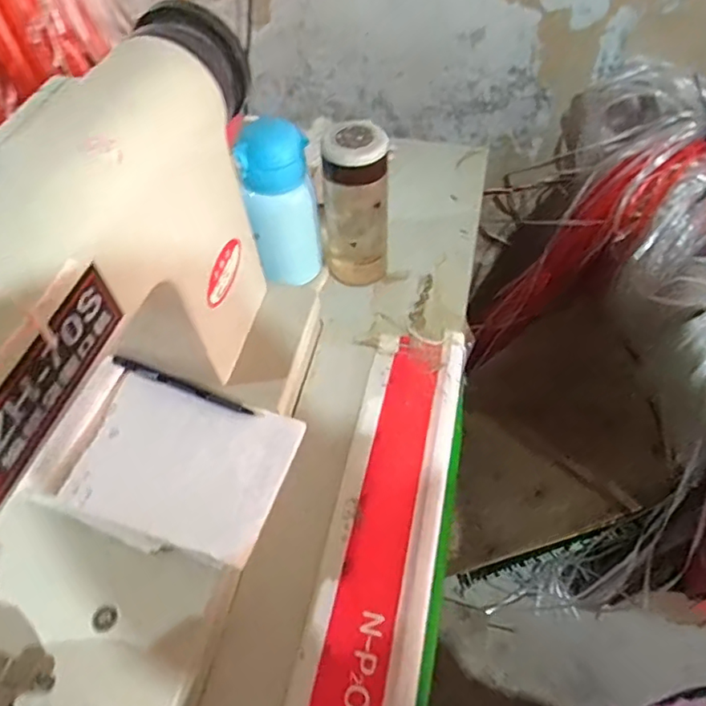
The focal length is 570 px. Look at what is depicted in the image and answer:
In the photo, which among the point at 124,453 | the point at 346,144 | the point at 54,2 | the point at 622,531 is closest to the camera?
the point at 124,453

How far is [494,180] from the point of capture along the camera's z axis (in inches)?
37.56

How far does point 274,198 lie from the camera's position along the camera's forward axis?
22.26 inches

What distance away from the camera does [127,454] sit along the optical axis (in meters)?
0.465

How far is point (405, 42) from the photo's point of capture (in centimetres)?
82.5

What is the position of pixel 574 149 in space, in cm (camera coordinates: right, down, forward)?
(34.5, -31.7, 88.7)

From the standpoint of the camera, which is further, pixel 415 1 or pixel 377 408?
pixel 415 1

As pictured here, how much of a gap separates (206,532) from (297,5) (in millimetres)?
734

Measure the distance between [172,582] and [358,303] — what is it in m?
0.336

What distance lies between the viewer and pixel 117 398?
1.618 feet

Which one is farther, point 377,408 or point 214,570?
point 377,408

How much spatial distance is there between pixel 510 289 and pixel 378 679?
2.494 ft

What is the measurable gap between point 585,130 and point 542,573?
77.8 centimetres

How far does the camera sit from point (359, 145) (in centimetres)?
52.6

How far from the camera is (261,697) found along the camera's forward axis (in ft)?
1.378

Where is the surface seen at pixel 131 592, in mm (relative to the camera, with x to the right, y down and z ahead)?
(-159, 172, 410)

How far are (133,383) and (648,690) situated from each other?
1.030 meters

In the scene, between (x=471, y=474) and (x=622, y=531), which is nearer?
(x=622, y=531)

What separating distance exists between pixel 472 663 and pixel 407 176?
836mm

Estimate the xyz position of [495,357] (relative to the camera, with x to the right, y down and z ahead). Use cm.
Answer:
(26.5, 0.8, 105.8)

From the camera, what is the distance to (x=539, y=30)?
79.3 centimetres

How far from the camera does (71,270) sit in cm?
30.2

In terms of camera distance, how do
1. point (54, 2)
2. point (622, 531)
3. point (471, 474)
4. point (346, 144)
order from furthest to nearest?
point (471, 474) > point (622, 531) > point (54, 2) > point (346, 144)
